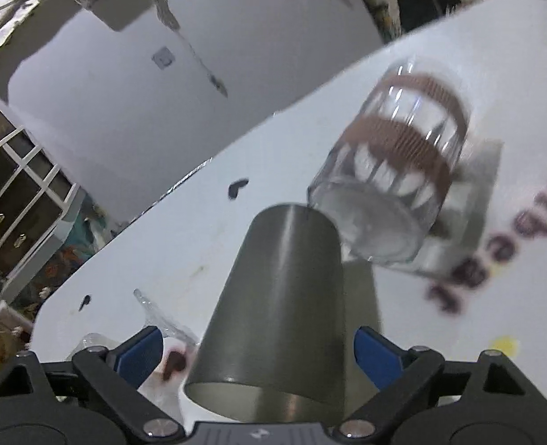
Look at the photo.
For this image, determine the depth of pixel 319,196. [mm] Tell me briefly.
Roughly 186 millimeters.
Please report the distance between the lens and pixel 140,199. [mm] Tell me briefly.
1064 millimeters, roughly.
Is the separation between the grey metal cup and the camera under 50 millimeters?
no
